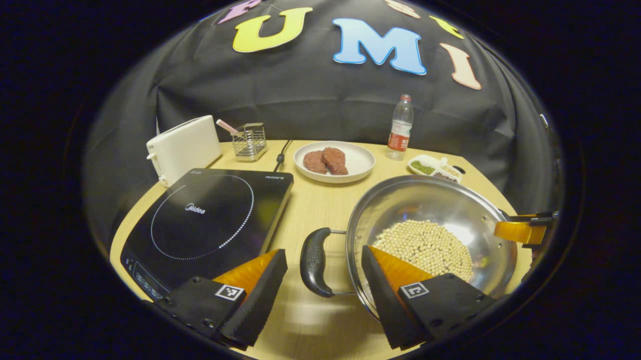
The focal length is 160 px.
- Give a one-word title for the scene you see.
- Cooking
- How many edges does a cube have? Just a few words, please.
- Twelve edges
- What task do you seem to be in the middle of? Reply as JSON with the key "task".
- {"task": "handling a metal pan of pale round beads, as part of a cooking setup"}
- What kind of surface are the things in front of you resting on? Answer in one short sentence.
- They are on a light wood-coloured table.
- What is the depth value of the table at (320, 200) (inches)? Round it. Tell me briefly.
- Depth: 12 inches.
